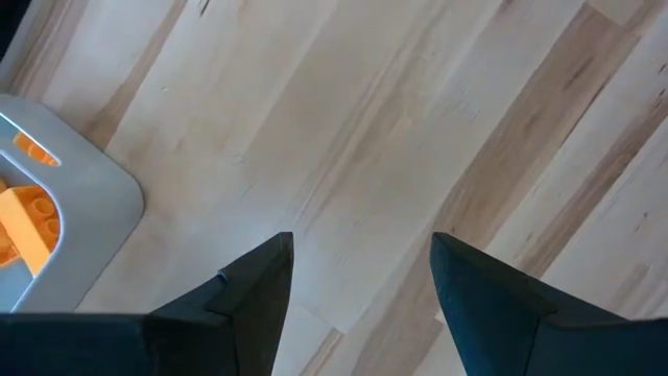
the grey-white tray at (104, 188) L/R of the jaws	Left.
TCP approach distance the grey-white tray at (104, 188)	0.099 m.
